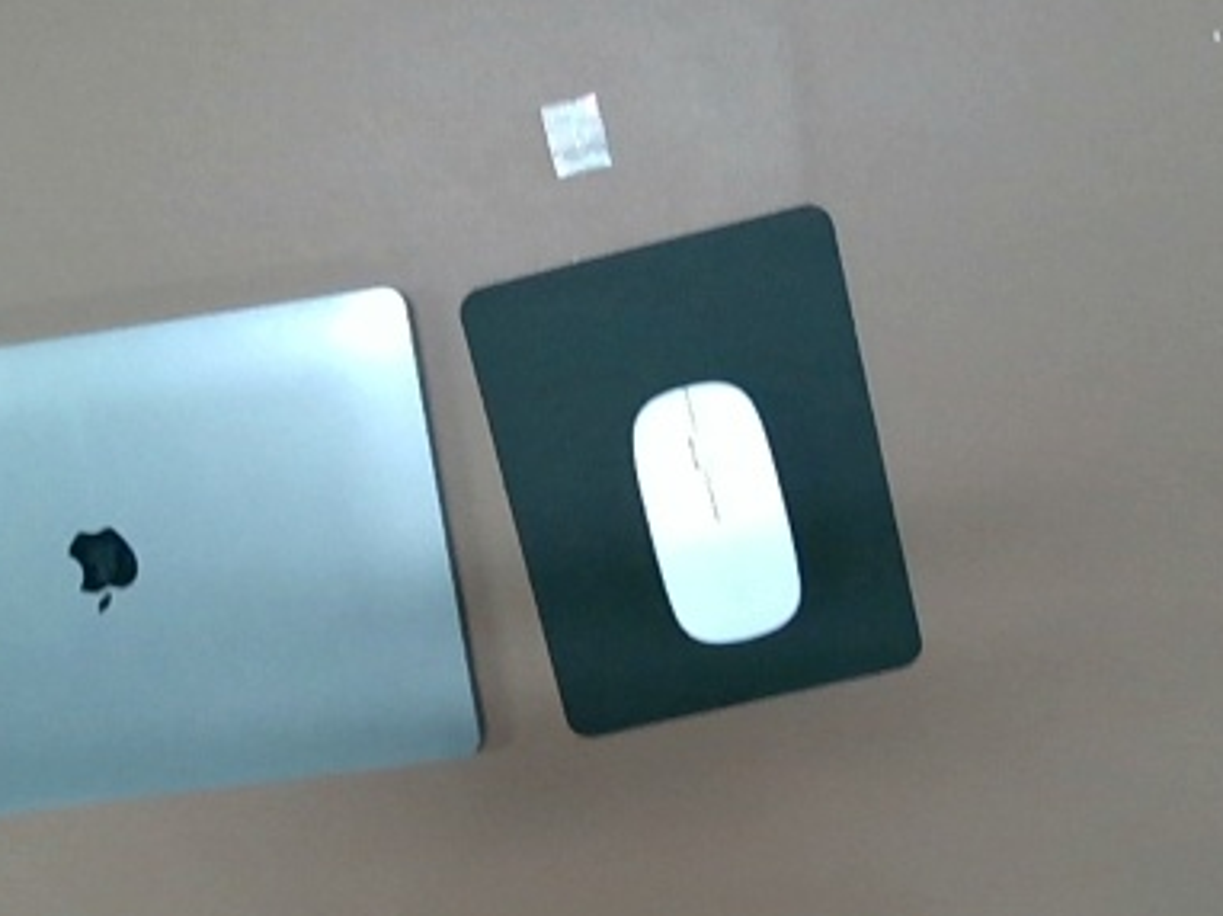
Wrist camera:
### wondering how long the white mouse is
11.4 cm

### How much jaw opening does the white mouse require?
5.9 cm

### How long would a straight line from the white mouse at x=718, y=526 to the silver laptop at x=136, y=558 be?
25.9 cm

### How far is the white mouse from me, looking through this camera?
54.5 cm

